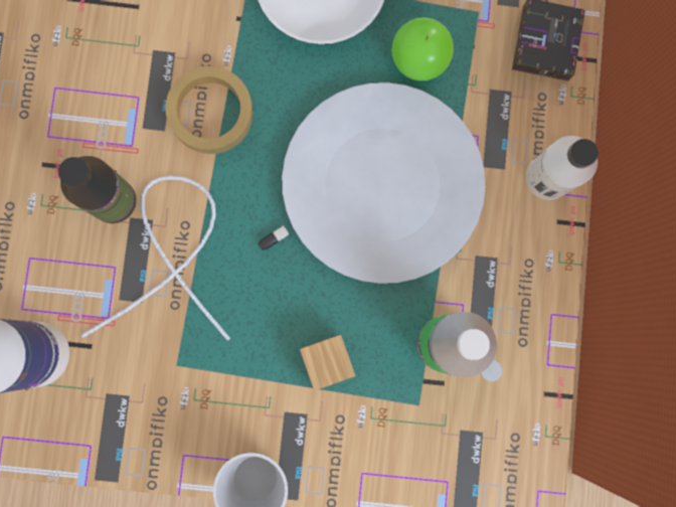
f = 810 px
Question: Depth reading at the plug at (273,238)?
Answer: 0.964m

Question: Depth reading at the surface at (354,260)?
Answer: 0.964m

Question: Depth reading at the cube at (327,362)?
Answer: 0.916m

